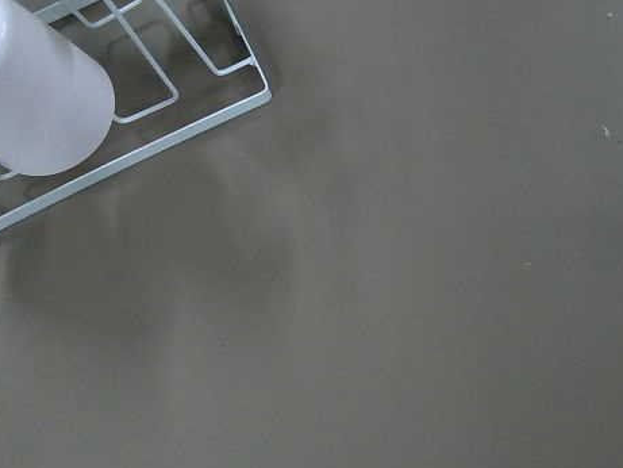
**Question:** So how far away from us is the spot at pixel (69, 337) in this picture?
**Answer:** 0.42 metres

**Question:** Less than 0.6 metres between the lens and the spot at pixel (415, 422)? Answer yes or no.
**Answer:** Yes

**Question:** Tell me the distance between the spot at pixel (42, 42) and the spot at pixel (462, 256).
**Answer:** 0.26 metres

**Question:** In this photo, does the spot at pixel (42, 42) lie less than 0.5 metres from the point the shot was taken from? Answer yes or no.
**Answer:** Yes

